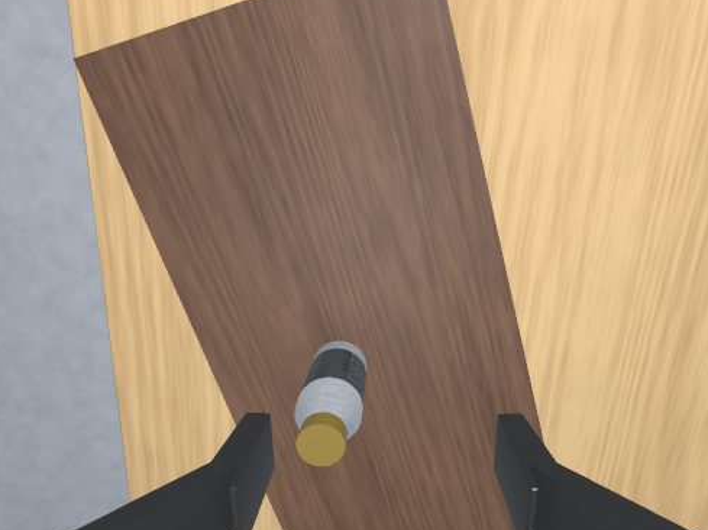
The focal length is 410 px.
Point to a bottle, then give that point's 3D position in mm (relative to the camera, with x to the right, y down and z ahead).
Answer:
(330,403), at (-14, 90, 266)

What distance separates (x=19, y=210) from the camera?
1.329 m

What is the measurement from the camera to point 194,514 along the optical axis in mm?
92

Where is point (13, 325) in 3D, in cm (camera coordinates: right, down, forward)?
(-108.3, 19.7, 141.9)

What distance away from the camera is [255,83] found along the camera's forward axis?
308mm

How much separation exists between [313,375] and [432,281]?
4.64 inches

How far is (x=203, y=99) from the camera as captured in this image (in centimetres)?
31.3

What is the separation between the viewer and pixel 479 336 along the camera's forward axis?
337mm

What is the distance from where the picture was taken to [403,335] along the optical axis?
0.342 metres

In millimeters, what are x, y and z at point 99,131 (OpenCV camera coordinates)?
(-185, -97, 325)

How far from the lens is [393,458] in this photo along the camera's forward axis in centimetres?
36.9

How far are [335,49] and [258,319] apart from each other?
212mm

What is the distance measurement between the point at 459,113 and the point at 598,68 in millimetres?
101

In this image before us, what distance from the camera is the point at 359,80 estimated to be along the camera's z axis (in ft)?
0.987
